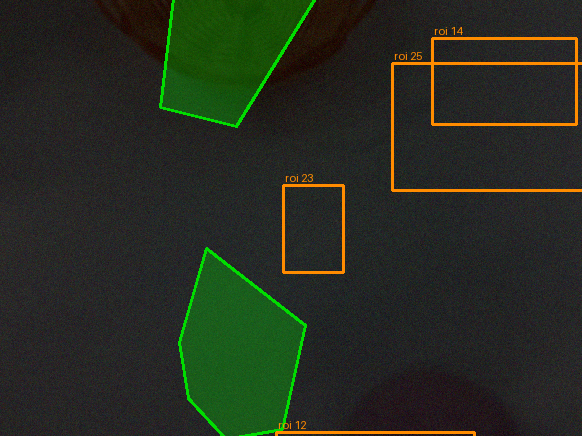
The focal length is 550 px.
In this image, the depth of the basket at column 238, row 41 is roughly 26.0 centimeters.
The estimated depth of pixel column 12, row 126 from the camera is 25.5 centimeters.
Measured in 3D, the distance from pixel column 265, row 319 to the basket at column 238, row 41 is 13.0 centimeters.
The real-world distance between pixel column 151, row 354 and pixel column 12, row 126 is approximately 12.4 centimeters.
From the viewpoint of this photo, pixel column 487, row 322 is 22.9 centimeters away.
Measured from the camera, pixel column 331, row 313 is 23.1 centimeters away.
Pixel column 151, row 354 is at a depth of 22.7 centimeters.
